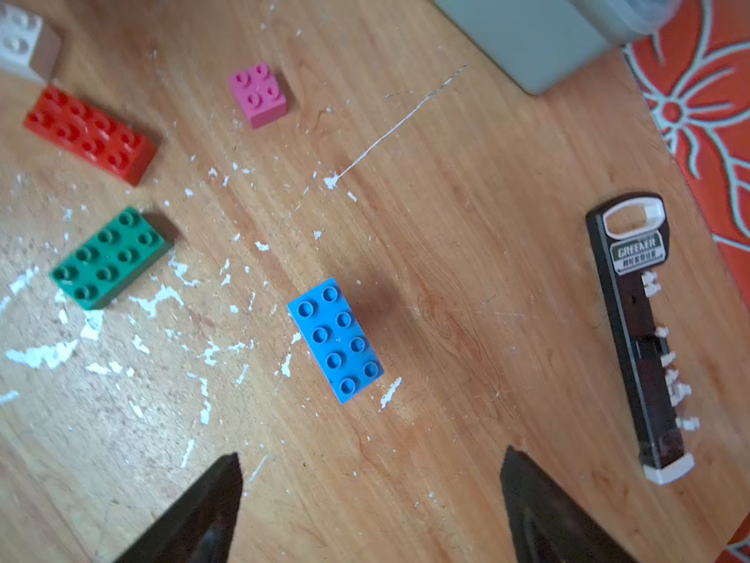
Q1. To get my fingers lined up with the green brick, which way and how far do I move sideways, in m? Digits only. Use signs: + is right.
A1. -0.178

Q2. Compute the distance along the gripper's forward axis from the finger tips to the green brick. Answer in m. Digits only.
A2. 0.134

